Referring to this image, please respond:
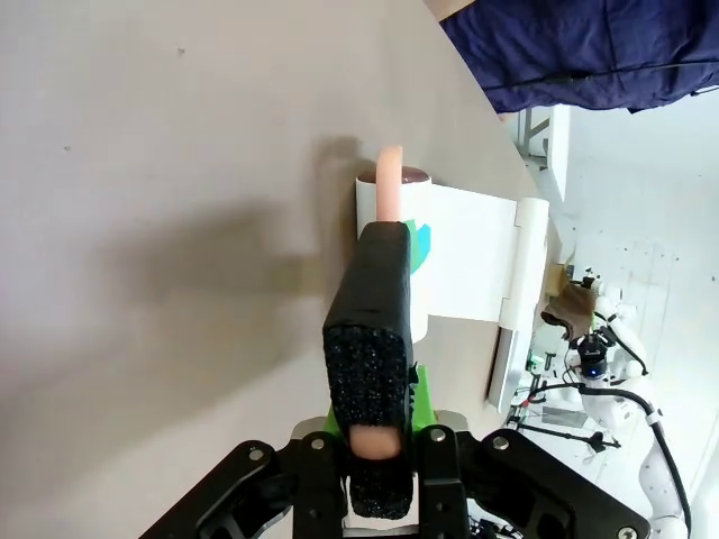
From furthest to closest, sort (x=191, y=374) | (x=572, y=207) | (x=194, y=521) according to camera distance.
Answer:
1. (x=572, y=207)
2. (x=191, y=374)
3. (x=194, y=521)

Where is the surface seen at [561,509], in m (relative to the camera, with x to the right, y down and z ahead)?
(0.044, 0.050, 0.076)

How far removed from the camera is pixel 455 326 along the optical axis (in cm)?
45.7

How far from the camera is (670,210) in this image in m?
2.82

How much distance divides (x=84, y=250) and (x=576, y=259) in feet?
12.55

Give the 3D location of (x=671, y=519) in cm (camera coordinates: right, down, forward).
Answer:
(75.0, 56.5, 68.3)

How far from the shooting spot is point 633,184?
3.01 metres

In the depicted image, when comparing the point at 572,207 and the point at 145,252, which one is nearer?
the point at 145,252

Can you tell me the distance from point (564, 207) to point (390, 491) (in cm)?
386.3

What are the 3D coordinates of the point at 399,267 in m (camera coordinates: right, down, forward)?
(0.009, -0.007, 0.120)

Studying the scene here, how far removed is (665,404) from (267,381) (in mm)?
3902

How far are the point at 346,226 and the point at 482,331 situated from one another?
406mm

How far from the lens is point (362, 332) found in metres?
0.09

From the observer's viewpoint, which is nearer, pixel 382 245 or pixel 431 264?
pixel 382 245

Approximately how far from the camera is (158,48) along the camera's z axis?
0.368ft

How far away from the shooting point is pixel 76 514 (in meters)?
0.11

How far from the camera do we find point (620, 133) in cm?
264.3

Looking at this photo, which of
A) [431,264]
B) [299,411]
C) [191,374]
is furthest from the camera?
[431,264]

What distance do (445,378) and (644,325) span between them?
11.325 feet

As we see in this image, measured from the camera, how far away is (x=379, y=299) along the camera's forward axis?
0.332ft

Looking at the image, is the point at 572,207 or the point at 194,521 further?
the point at 572,207

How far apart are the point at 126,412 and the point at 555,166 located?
1321 millimetres

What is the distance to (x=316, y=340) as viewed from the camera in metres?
0.23
